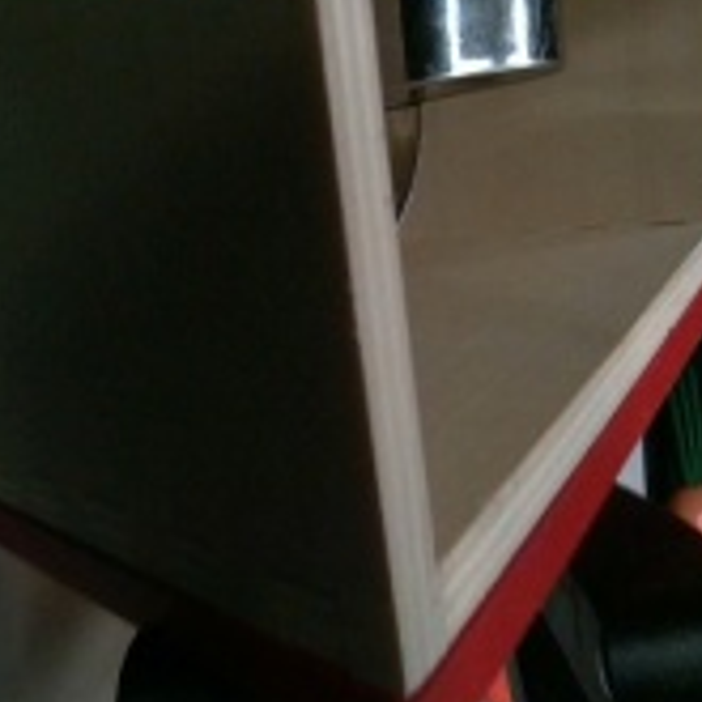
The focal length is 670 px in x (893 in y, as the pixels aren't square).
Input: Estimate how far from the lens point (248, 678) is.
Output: 6.9 centimetres
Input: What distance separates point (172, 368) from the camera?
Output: 6.5 centimetres
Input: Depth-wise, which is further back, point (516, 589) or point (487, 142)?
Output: point (487, 142)
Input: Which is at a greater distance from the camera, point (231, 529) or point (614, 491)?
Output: point (614, 491)
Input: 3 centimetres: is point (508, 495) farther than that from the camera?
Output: yes
